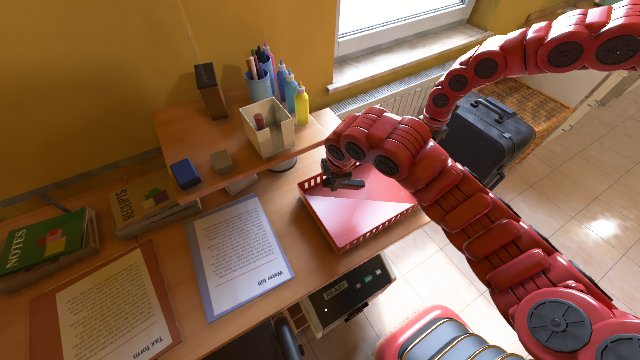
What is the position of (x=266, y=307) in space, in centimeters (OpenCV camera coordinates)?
(-14.0, 33.2, 64.5)

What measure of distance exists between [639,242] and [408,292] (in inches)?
61.23

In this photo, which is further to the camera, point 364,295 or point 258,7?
point 364,295

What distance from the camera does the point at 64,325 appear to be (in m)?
0.614

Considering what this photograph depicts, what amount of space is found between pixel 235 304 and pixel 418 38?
162.4 centimetres

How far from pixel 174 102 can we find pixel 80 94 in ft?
0.774

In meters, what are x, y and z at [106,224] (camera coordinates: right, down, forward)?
(-0.677, 0.141, 0.785)

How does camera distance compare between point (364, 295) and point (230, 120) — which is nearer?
point (230, 120)

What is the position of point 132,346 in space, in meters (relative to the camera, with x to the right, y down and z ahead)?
(-0.446, 0.396, 0.589)

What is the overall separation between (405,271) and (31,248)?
1.544m

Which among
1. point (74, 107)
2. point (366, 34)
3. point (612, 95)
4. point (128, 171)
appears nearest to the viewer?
point (74, 107)

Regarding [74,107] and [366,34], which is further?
[366,34]

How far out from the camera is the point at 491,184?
1.527m

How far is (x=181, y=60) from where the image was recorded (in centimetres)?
78.0

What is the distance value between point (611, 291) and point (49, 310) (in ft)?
8.087

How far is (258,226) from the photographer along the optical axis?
2.552 ft

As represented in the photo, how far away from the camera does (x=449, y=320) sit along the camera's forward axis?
3.467 ft

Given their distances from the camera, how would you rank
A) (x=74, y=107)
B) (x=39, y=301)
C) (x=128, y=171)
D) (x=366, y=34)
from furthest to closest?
(x=366, y=34), (x=128, y=171), (x=74, y=107), (x=39, y=301)

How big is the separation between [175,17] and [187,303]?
787mm

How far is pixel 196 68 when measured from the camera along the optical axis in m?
0.717

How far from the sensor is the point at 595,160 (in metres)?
1.979

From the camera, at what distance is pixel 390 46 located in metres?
1.395

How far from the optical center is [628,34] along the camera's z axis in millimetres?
352
